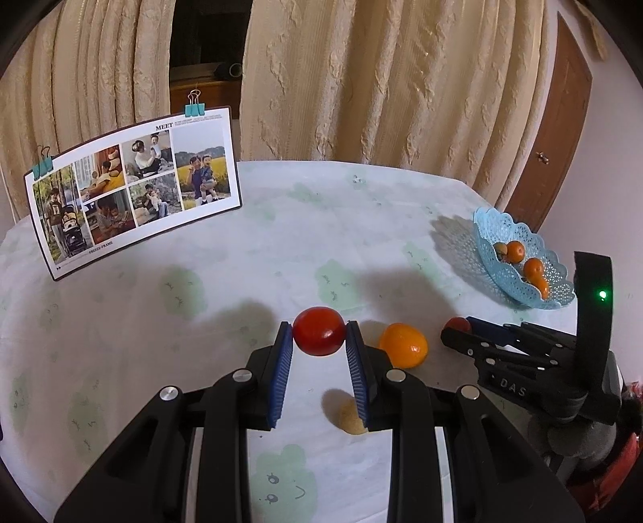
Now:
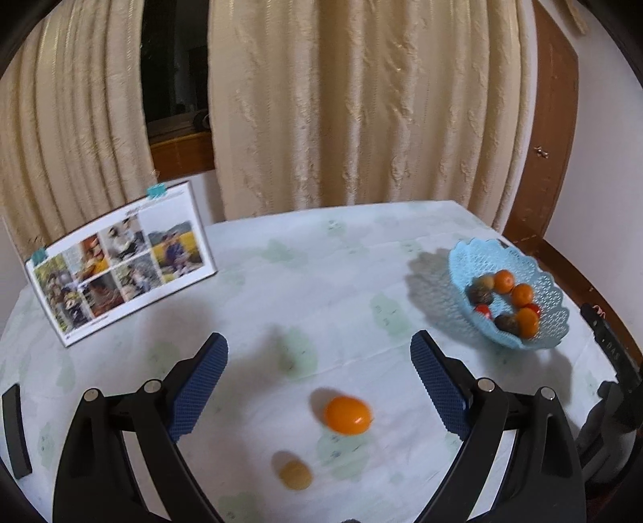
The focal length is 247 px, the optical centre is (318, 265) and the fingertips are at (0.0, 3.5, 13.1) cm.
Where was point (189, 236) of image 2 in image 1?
[220, 162]
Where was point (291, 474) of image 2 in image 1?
[345, 417]
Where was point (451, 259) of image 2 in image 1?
[473, 222]
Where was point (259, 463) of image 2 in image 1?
[307, 406]
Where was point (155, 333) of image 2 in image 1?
[169, 262]
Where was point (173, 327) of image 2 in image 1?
[192, 256]
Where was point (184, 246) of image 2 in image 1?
[212, 171]
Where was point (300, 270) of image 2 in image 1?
[331, 213]
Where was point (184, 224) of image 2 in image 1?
[217, 148]
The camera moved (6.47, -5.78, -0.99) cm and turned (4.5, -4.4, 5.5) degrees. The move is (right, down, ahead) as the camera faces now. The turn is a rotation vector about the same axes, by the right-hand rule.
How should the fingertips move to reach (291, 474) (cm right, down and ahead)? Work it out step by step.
Match in image 1: (345, 417)
Lens distortion: too large to triangulate
Depth ≈ 13.9 cm
Right of the camera ≈ -2.1 cm
Down from the camera ≈ 16.0 cm
Offset = (right, down, depth) - fingertips = (-2.1, 16.0, 13.9) - (0.0, 3.5, 13.1) = (-2.1, 12.5, 0.8) cm
Would the fingertips close on that exact spot? no
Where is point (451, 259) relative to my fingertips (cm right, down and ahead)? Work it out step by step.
Match in image 1: (473, 222)
Lens distortion: too large to triangulate
Depth ≈ 30.4 cm
Right of the camera ≈ 18.2 cm
Down from the camera ≈ -0.8 cm
Offset = (right, down, depth) - fingertips = (18.2, -0.8, 30.4) - (0.0, 3.5, 13.1) = (18.2, -4.3, 17.3) cm
Would the fingertips close on that exact spot? no
